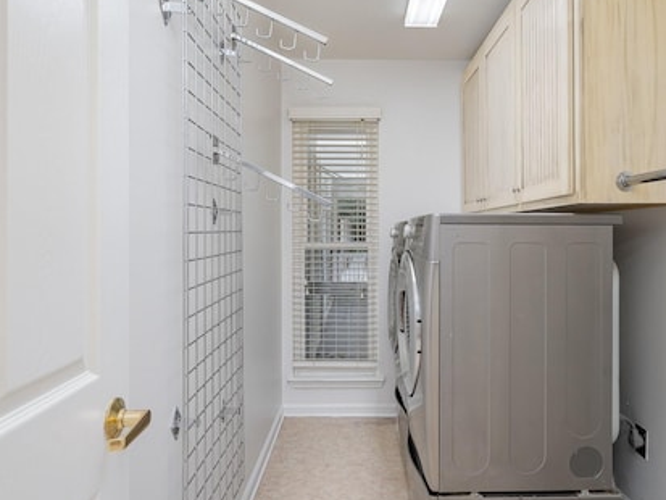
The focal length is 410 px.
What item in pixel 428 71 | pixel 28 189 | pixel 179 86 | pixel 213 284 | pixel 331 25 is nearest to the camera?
pixel 28 189

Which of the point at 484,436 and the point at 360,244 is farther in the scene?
the point at 360,244

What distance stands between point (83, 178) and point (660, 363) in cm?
215

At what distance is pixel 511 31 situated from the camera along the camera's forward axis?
1972mm

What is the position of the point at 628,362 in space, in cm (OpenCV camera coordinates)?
(143, 54, 187)

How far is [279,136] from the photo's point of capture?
10.4 feet

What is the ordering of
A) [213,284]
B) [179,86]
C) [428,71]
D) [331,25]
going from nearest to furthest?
[179,86]
[213,284]
[331,25]
[428,71]

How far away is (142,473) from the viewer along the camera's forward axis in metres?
1.13

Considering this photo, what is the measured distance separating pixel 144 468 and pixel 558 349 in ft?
4.67

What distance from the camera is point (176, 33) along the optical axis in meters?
1.31

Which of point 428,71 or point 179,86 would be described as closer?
point 179,86

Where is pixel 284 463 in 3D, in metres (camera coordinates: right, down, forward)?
(-0.27, 1.28, 2.54)

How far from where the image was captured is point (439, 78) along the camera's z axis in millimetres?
3127

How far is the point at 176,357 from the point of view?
4.37 ft

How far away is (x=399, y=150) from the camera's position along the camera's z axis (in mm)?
3173

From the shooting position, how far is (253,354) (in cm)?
238

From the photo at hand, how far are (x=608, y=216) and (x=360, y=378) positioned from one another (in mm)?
2200

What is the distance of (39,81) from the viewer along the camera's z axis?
598 mm

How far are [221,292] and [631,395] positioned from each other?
1.94 meters

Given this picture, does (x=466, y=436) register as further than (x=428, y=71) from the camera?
No

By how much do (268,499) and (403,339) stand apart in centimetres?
109

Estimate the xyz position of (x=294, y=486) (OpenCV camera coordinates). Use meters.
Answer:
(-0.20, 1.29, 2.30)

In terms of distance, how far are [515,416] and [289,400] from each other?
6.85 feet
